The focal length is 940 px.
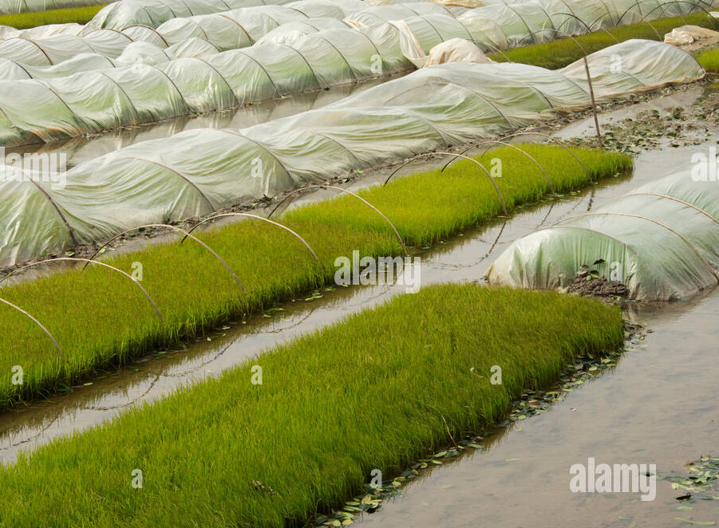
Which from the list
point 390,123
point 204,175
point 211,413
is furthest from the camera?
point 390,123

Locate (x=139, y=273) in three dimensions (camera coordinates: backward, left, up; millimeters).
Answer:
(-10760, 2498, -107)

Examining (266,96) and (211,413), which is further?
(266,96)

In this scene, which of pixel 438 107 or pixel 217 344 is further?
pixel 438 107

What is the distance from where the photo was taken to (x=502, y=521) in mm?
6300

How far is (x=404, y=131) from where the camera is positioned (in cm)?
1681

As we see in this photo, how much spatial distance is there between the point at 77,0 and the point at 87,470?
92.1ft

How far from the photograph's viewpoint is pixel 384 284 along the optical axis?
36.9 ft

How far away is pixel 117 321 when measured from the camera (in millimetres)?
9594

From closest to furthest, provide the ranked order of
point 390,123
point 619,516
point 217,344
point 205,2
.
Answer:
point 619,516
point 217,344
point 390,123
point 205,2

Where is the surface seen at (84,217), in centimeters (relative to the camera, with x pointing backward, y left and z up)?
(-1258, 364, 61)

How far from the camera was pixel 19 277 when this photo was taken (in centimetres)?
1137

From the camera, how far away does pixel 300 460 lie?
266 inches

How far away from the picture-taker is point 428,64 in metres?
22.7

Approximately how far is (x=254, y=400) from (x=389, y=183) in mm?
7184

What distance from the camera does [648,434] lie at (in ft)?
24.1

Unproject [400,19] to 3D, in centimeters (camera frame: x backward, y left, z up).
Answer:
(-2523, -110, 645)

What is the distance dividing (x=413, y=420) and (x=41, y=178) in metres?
7.51

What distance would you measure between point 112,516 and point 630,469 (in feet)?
12.0

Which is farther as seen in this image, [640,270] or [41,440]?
[640,270]

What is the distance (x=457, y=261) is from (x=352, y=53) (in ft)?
41.2

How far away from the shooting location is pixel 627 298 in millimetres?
10027

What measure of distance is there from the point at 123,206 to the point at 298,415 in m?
6.58
